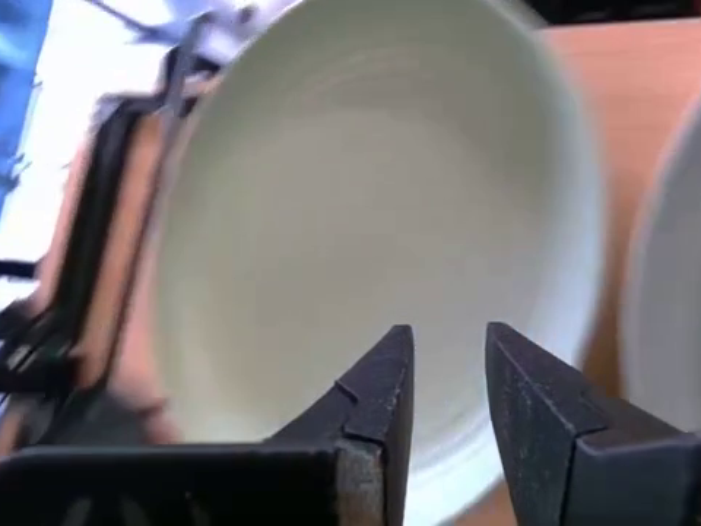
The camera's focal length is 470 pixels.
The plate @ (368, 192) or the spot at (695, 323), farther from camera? Looks like the plate @ (368, 192).
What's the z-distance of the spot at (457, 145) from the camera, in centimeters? 17cm, roughly.
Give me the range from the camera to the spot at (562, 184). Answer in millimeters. The camera is 136mm from the spot at (562, 184).
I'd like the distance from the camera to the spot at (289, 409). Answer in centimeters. Its depth is about 21cm.
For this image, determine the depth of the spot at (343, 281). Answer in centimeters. 20cm, roughly.
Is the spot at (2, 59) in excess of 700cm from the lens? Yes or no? No.
